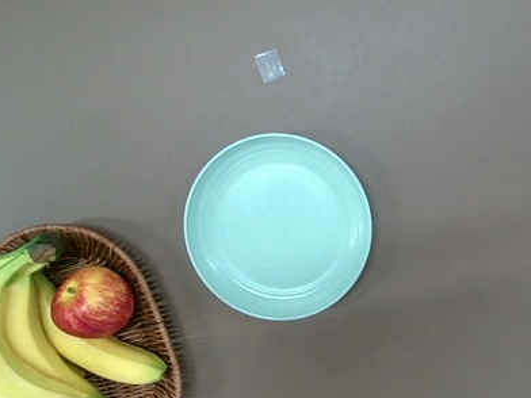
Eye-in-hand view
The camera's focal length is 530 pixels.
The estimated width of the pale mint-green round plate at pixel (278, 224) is 8 inches.
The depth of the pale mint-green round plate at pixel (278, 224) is 22 inches.
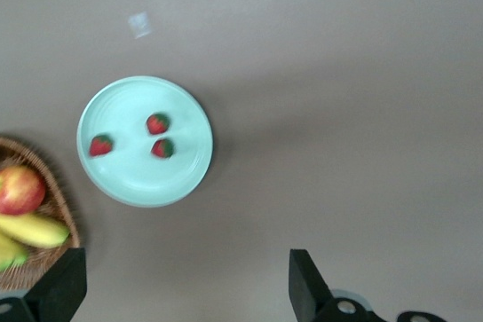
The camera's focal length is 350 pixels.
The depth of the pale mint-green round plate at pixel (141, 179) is 21 inches.
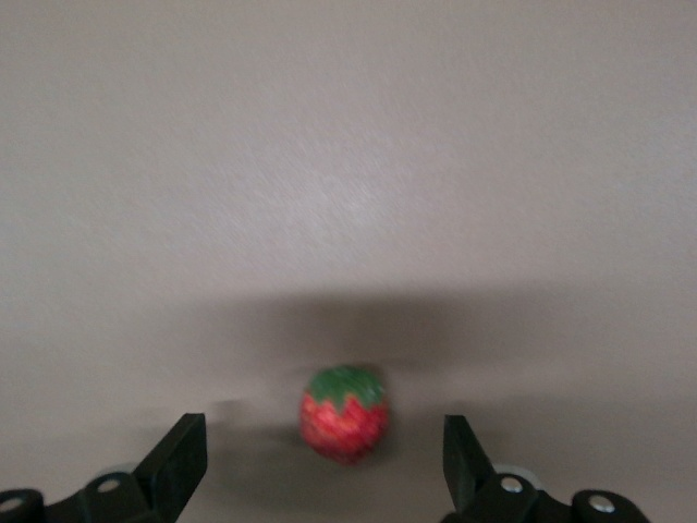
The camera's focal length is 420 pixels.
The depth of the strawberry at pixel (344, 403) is 6 inches.
